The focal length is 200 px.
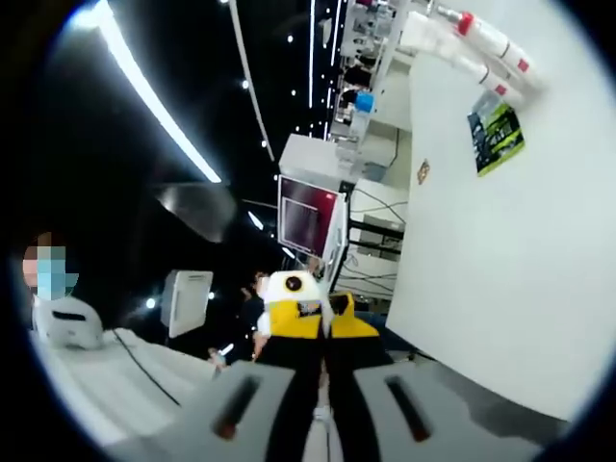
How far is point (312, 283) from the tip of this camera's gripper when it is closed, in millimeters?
129

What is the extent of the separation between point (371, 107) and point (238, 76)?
213.6 cm

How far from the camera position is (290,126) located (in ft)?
15.88

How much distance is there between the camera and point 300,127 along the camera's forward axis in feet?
16.53

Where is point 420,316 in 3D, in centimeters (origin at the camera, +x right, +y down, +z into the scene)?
(19.1, 17.7, 33.3)

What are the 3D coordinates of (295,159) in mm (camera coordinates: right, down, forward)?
(-633, -1600, 4627)

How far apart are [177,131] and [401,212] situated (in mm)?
2417

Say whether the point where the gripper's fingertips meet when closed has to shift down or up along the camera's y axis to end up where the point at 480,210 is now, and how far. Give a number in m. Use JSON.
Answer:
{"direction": "up", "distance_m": 0.079}

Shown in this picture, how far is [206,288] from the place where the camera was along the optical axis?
8.300 feet

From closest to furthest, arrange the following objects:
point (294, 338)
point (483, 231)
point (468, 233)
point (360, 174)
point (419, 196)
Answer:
point (294, 338) < point (483, 231) < point (468, 233) < point (419, 196) < point (360, 174)

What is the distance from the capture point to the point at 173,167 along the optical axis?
6.291ft

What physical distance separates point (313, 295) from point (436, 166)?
0.41 m

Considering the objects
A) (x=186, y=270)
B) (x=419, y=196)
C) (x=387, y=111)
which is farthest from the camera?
(x=387, y=111)

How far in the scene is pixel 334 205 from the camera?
70.6 cm

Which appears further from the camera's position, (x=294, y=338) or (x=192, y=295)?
(x=192, y=295)

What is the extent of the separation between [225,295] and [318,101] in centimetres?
555.9

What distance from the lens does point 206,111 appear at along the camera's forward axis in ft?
6.90

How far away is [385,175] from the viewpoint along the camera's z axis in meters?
4.09

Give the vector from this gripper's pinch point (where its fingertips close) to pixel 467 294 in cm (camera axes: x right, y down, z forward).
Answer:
(19.6, 4.2, 9.4)

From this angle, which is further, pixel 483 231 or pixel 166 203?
pixel 166 203

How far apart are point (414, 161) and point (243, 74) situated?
123.81 inches

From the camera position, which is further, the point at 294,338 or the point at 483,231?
the point at 483,231

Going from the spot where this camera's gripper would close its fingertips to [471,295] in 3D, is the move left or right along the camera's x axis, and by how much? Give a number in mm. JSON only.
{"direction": "right", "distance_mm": 196}

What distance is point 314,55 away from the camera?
3.90m

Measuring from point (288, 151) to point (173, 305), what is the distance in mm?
4132

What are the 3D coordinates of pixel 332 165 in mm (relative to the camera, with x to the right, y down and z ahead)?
(233, -1398, 4478)

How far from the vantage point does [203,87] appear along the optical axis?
181.2 centimetres
